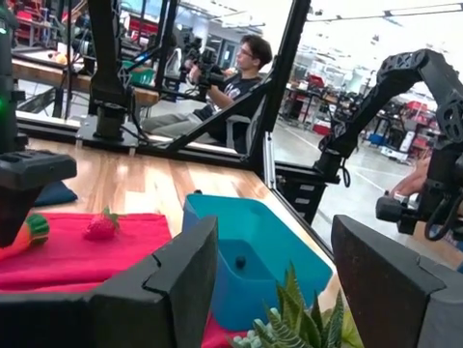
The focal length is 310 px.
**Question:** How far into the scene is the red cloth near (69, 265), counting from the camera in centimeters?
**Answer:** 32.9 cm

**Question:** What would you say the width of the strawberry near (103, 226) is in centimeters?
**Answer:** 3.4 cm

